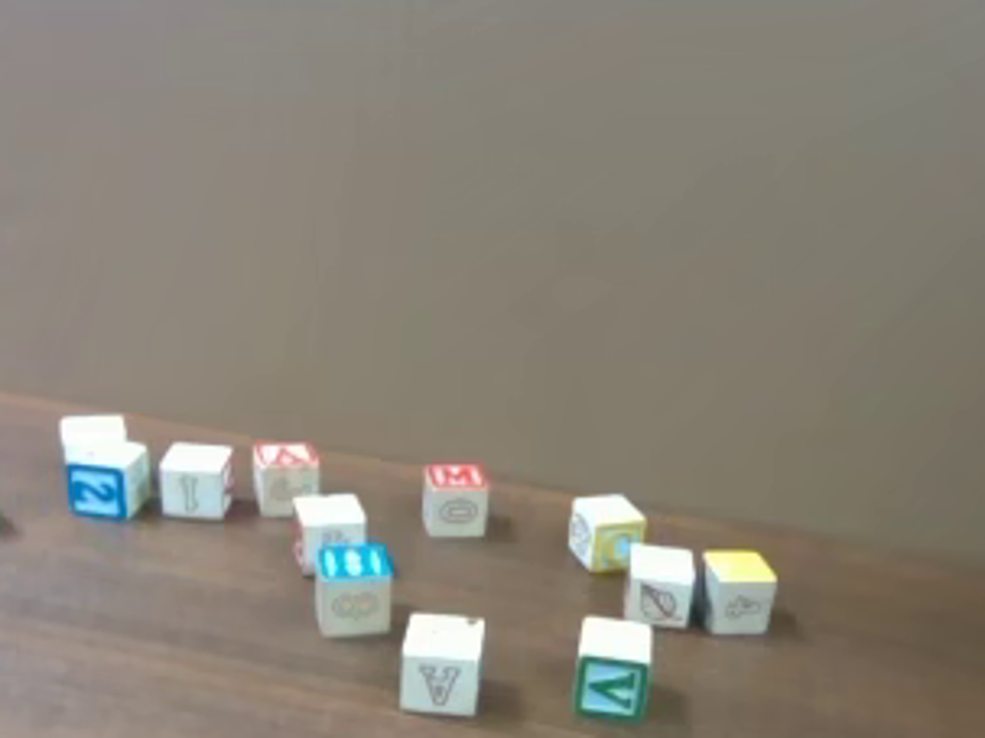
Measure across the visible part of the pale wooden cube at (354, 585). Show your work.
Real span ≈ 3.9 cm
Opposite edges: (354, 547), (354, 635)
Span in pixels = 635 - 547 = 88 px
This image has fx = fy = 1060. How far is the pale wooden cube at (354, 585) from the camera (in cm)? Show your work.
Depth = focal length · real span / span in pixels = 1060 · 3.9 / 88 = 47.0 cm
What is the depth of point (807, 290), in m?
0.584
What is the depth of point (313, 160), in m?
0.590
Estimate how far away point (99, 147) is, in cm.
60.3
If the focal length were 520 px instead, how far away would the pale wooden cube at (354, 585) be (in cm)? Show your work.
Depth = focal length · real span / span in pixels = 520 · 3.9 / 88 = 23.0 cm
